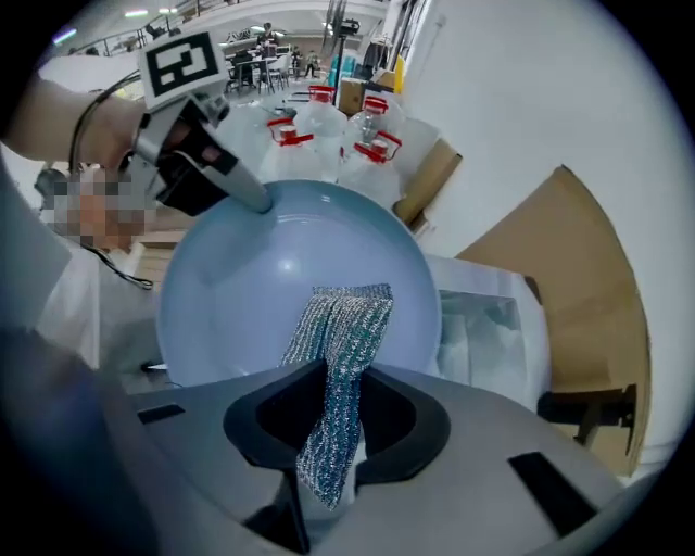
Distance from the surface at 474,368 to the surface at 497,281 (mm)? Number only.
185
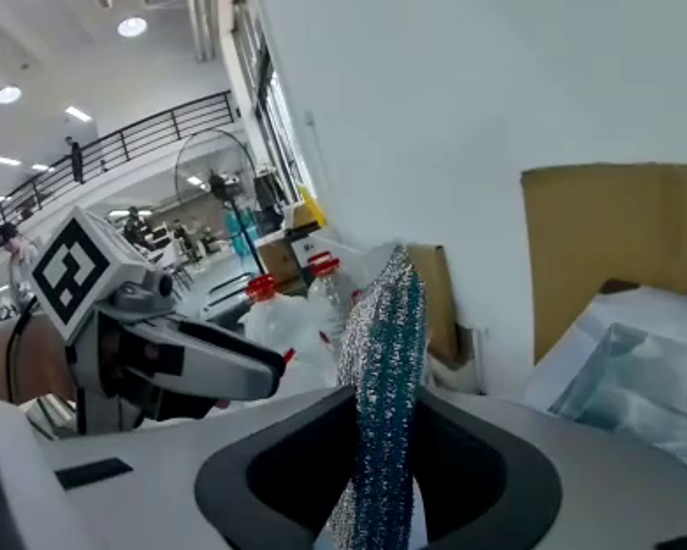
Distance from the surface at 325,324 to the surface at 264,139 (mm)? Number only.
4390
